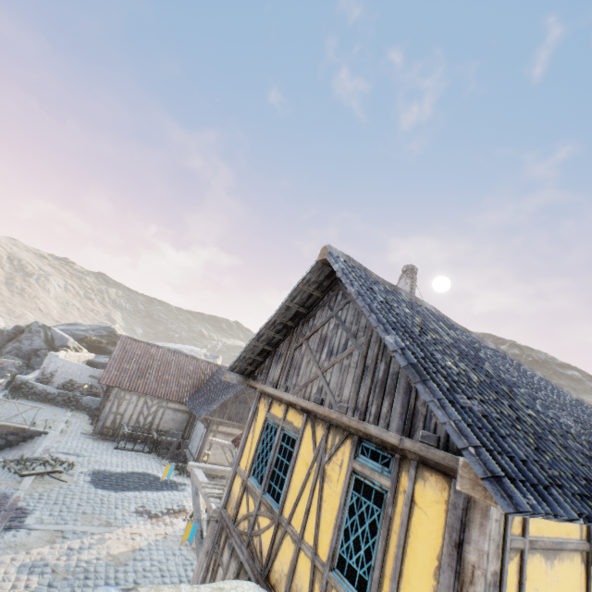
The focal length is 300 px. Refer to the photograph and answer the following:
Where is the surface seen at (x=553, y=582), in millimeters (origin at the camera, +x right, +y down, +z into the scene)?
(2951, 3279, 3391)

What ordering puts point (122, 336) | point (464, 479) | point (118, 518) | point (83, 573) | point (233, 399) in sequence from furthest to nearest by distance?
point (122, 336) → point (233, 399) → point (118, 518) → point (83, 573) → point (464, 479)

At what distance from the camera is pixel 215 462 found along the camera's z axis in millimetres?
17281

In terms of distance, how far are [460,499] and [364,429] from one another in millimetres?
1308

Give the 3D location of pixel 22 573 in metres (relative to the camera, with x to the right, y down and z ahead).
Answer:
(-6.82, 6.91, 7.39)

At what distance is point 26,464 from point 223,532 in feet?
37.1

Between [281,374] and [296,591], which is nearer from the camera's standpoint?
[296,591]

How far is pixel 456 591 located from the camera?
113 inches

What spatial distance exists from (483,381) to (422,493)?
1864mm

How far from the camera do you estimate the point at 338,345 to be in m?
5.46

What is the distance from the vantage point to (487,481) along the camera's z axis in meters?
2.23

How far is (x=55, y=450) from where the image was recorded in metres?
14.5

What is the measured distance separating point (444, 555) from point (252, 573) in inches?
157

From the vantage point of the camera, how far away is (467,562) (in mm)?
2906

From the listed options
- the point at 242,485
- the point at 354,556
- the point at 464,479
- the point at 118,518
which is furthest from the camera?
the point at 118,518

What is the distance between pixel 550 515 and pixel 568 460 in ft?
6.15

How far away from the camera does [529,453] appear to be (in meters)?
3.00

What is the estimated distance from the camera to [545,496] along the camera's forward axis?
93.9 inches

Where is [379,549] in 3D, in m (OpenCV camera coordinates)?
(1.02, 3.08, 3.59)

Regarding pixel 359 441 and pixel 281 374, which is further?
pixel 281 374

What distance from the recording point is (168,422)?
19953 millimetres

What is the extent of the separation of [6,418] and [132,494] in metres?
9.92

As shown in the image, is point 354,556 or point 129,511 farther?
point 129,511
